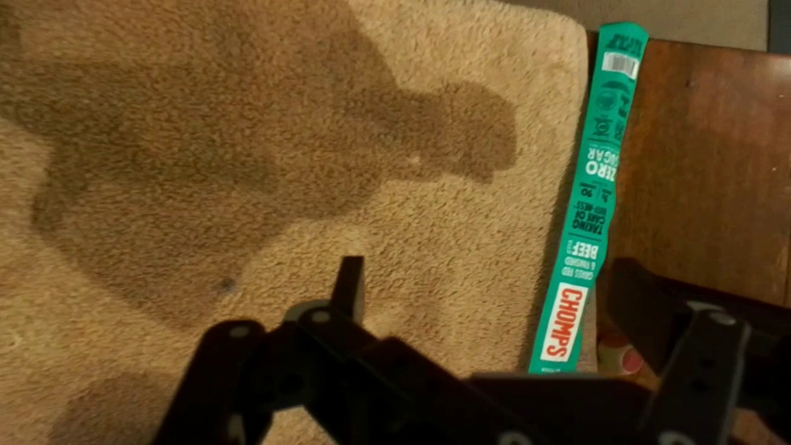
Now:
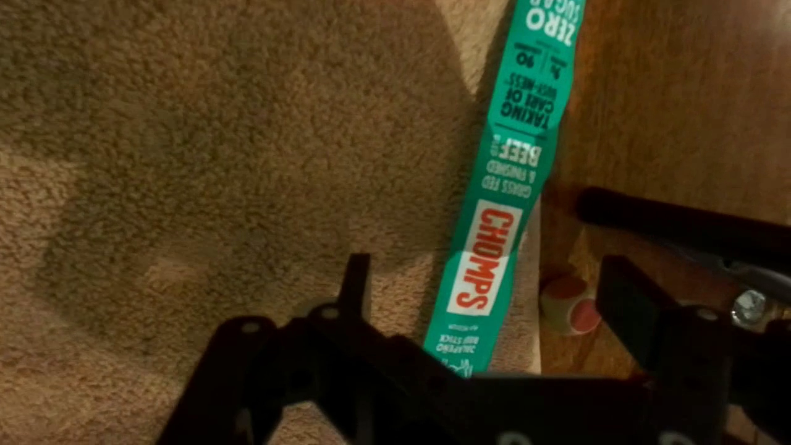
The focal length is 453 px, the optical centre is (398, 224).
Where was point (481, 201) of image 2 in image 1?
[561, 283]
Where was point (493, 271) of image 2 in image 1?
[570, 330]
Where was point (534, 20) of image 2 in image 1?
[591, 168]
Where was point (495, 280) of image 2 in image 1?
[571, 336]
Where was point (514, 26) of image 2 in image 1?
[578, 172]
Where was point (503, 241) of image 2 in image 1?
[576, 309]
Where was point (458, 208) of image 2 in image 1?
[545, 288]
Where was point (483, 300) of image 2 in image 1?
[564, 350]
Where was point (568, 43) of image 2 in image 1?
[612, 180]
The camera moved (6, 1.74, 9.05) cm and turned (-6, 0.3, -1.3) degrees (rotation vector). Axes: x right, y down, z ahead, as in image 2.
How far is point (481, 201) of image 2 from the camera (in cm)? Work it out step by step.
In image 1: (561, 283)
Lens distortion: small
Corrected for the turn = (561, 283) rotated by (6, -0.3, 1.3) degrees = (556, 239)
Parallax in x = 556 - 481 = 75 px
Pixels from centre = 556 - 398 = 158 px
Depth = (focal length * move right - pixels from centre * move ahead) / parallax = (453 * 6 - 158 * 9.05) / 75 = (2718 - 1429.9) / 75 = 1288.1 / 75 = 17.2 cm
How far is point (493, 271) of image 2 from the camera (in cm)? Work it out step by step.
In image 1: (570, 330)
Lens distortion: small
Corrected for the turn = (570, 330) rotated by (6, -0.3, 1.3) degrees = (562, 285)
Parallax in x = 562 - 493 = 69 px
Pixels from centre = 562 - 398 = 164 px
Depth = (focal length * move right - pixels from centre * move ahead) / parallax = (453 * 6 - 164 * 9.05) / 69 = (2718 - 1484.2) / 69 = 1233.8 / 69 = 17.9 cm
